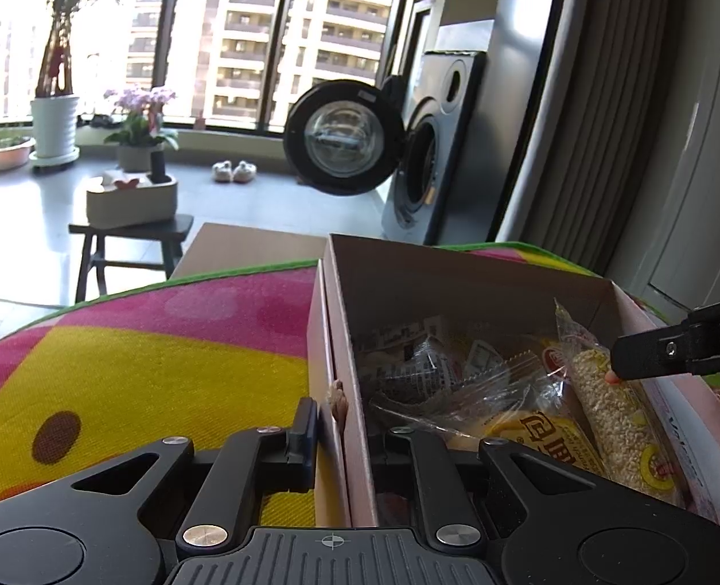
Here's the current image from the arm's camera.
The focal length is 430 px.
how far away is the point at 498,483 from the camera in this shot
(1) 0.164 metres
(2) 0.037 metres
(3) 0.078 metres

3

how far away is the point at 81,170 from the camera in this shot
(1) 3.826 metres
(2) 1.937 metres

2

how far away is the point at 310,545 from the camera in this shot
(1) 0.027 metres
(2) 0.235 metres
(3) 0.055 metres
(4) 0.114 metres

3

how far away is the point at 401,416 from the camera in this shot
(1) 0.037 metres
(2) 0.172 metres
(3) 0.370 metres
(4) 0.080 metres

2

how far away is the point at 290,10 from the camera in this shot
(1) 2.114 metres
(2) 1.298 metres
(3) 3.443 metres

1

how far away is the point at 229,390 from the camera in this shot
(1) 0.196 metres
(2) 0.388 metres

1

